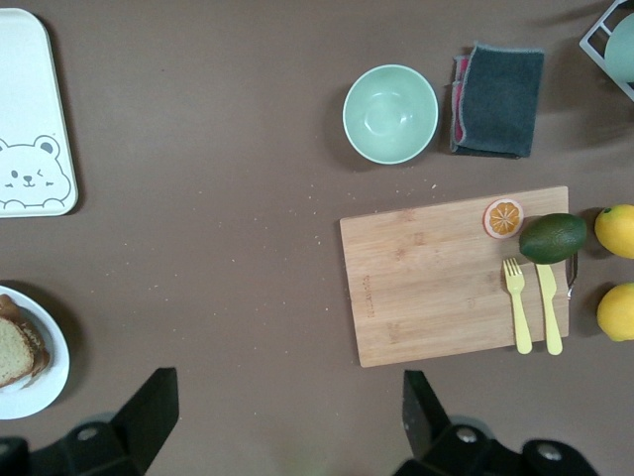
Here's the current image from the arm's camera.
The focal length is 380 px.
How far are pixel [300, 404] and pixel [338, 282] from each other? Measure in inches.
8.7 in
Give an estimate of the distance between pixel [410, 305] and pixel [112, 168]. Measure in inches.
18.9 in
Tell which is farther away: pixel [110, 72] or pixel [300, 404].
pixel [300, 404]
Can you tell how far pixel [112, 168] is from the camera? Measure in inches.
21.5 in
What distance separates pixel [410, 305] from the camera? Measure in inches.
22.8 in
